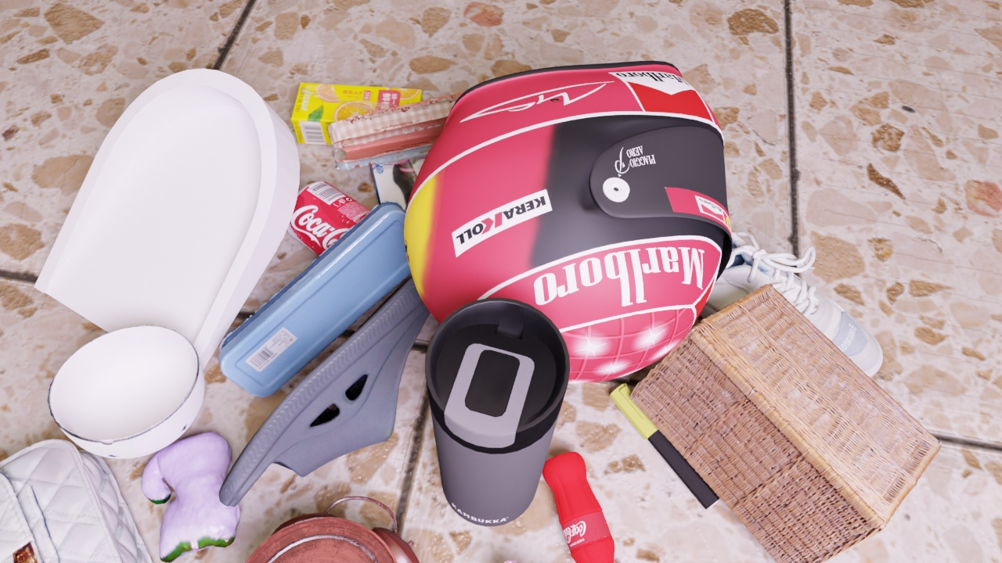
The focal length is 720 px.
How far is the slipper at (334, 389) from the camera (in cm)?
60.3
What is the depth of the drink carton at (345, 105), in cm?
78.1
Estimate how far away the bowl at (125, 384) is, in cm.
59.4
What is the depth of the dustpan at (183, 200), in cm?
65.6
